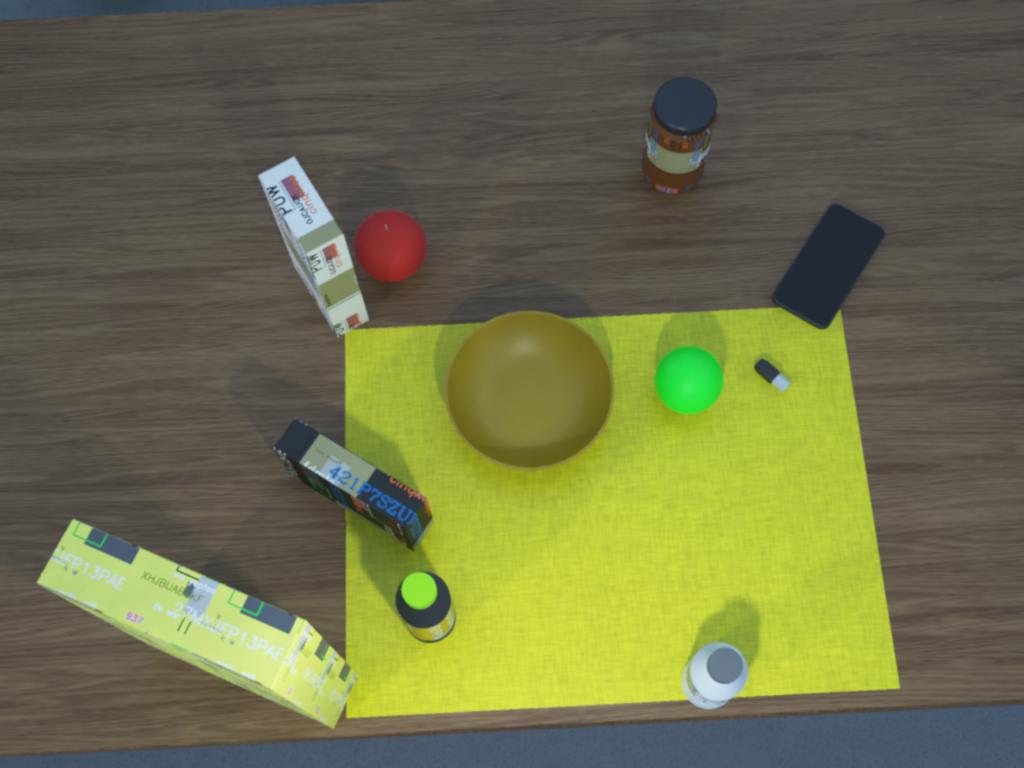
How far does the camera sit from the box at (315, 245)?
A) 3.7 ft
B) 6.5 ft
A)
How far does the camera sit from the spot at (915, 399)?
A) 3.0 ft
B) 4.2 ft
B)
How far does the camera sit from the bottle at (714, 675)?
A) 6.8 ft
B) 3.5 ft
B)
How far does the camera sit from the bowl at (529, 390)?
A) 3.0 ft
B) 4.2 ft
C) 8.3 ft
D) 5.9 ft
B)
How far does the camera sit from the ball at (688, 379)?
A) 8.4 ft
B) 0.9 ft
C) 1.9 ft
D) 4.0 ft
D)
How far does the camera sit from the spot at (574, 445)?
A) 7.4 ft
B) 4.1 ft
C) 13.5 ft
B)
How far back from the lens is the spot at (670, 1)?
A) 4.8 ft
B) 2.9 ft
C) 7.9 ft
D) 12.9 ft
A)
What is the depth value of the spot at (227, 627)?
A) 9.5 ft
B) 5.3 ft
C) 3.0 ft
C)
